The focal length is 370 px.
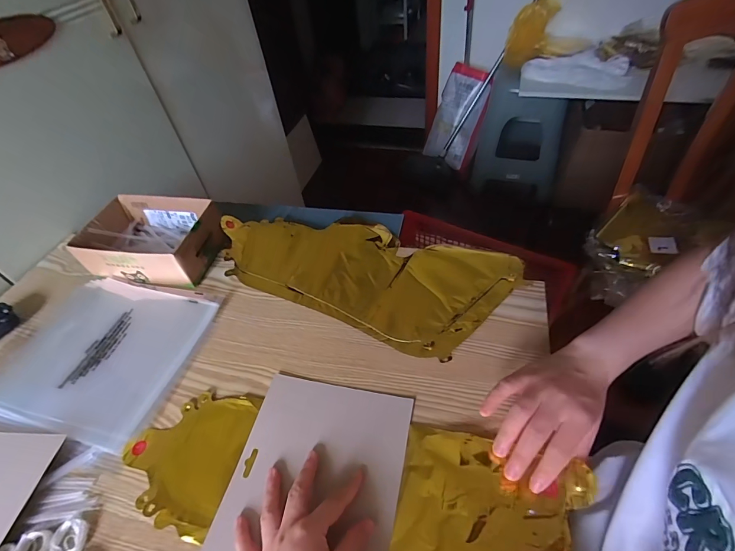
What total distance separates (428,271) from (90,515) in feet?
1.513

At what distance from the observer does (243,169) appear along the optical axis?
1.402m

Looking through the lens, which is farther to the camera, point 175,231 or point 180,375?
point 175,231

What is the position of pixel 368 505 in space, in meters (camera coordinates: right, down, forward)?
(0.001, 0.209, 0.337)

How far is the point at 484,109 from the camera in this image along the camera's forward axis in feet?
6.610

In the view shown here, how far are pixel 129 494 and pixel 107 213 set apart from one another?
43.6 cm

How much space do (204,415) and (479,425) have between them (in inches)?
11.82

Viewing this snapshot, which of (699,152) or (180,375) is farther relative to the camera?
(699,152)

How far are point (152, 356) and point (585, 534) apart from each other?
1.733ft

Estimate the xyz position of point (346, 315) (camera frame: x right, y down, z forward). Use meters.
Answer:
(-0.028, 0.054, 0.494)

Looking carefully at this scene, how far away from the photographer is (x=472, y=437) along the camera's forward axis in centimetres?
36.9

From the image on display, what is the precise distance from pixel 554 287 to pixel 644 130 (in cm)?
40.1

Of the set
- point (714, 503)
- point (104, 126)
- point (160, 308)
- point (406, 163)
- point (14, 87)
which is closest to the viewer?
point (714, 503)

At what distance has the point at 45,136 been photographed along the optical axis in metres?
0.688

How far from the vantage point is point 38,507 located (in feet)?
1.214

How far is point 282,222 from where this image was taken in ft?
2.112

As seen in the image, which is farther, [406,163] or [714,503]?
[406,163]

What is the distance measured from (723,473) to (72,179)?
1014mm

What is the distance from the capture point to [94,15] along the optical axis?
0.676 m

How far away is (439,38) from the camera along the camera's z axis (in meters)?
2.100

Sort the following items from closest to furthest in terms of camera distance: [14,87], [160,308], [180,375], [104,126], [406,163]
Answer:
[180,375] → [160,308] → [14,87] → [104,126] → [406,163]

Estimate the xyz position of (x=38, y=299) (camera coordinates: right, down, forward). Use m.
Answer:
(-0.511, 0.037, 0.578)

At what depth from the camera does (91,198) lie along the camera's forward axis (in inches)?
30.78
